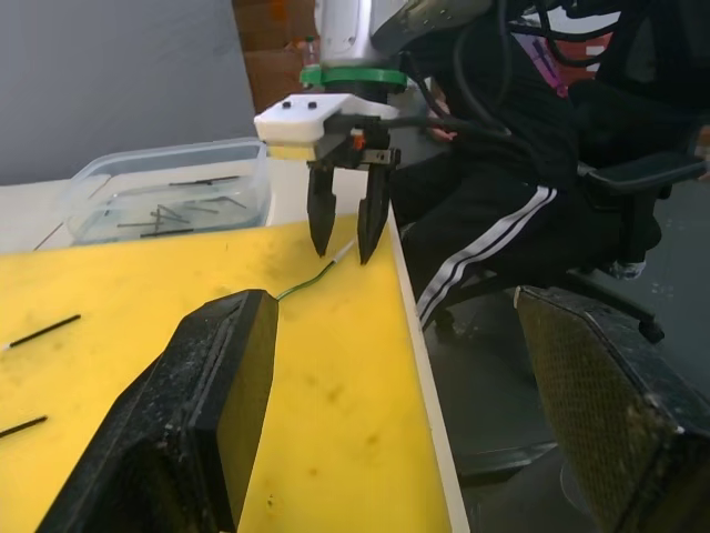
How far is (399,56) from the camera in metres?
0.309

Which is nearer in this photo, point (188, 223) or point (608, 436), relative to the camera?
point (608, 436)

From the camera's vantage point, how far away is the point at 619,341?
0.225 feet

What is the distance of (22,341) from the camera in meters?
0.299

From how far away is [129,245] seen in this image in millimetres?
395

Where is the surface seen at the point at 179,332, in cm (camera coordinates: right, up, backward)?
(-2.9, -1.1, -7.3)

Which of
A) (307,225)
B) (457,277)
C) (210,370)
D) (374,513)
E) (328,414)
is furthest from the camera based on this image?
(457,277)

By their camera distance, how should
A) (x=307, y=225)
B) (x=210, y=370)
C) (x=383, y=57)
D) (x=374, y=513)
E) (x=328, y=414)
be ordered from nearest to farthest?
1. (x=210, y=370)
2. (x=374, y=513)
3. (x=328, y=414)
4. (x=383, y=57)
5. (x=307, y=225)

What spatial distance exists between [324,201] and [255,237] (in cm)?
8.3

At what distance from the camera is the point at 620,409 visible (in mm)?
63

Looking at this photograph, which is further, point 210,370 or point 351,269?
point 351,269

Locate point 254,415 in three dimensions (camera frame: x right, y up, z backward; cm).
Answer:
(-1.8, -2.6, -7.7)

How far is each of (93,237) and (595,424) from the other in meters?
0.460

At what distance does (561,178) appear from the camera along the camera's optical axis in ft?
2.670

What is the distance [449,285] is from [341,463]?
0.648m

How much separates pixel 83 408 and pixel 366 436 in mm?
165

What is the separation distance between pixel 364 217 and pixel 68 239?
1.083 feet

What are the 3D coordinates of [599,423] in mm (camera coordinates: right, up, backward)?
(38, -24, -68)

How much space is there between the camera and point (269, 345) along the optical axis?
0.093 meters

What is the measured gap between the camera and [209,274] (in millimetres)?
345

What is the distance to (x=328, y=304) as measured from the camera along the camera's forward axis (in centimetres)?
30.4
